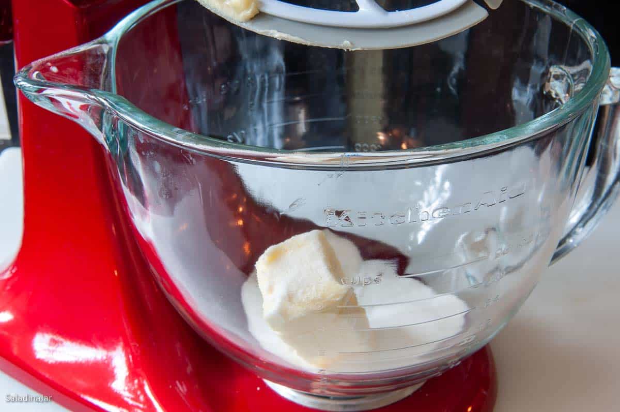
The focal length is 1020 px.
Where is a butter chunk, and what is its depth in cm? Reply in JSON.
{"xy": [312, 300], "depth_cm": 44.6}
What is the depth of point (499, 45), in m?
0.577
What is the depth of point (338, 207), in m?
0.426
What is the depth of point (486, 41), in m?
0.581
